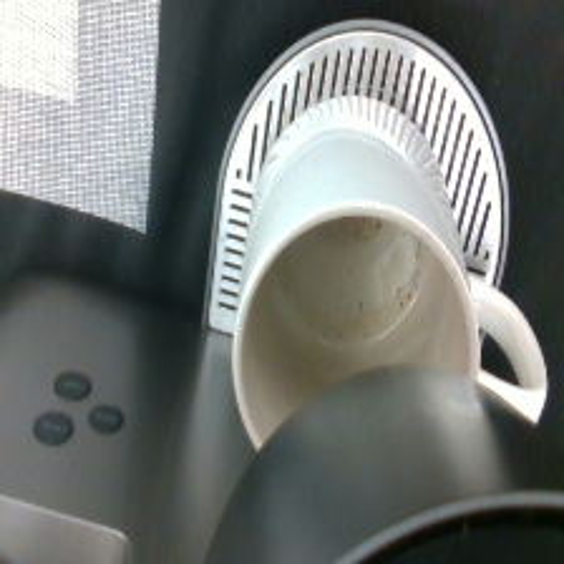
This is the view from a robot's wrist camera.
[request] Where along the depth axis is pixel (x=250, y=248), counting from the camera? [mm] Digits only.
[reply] 262
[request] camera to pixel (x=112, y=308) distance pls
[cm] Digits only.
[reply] 34.0
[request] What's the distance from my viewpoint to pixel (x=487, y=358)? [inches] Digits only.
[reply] 13.6
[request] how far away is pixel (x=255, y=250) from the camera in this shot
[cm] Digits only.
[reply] 24.8
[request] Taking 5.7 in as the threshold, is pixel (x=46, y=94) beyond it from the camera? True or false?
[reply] True
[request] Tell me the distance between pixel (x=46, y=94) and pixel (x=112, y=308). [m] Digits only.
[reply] 0.083
